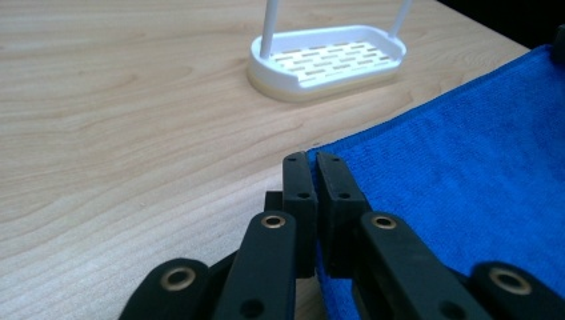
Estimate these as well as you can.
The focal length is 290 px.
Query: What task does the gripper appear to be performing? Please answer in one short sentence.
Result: The gripper appears to be grasping the corner of a blue cloth, possibly in order to fold or move it.
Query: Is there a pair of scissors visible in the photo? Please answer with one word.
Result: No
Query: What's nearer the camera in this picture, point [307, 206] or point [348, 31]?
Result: Point [307, 206]
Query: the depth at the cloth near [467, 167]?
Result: 18.0cm
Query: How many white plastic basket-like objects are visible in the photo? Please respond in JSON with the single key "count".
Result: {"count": 1}
